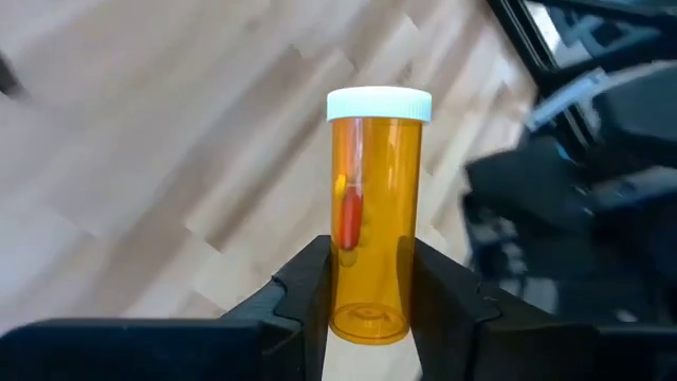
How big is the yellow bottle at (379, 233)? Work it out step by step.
Actual span ≈ 6.4 cm
Edge pixels: (379, 87), (379, 343)
Apparent span = 343 − 87 = 256 px
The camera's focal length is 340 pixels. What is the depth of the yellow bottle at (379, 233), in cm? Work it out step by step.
Distance = focal length × actual span ÷ apparent span = 340 × 6.4 ÷ 256 = 8.5 cm
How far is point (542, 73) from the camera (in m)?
0.68
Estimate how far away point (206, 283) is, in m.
0.32
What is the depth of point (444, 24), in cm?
55.0
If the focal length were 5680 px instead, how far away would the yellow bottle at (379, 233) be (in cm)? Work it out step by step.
Distance = focal length × actual span ÷ apparent span = 5680 × 6.4 ÷ 256 = 142.0 cm
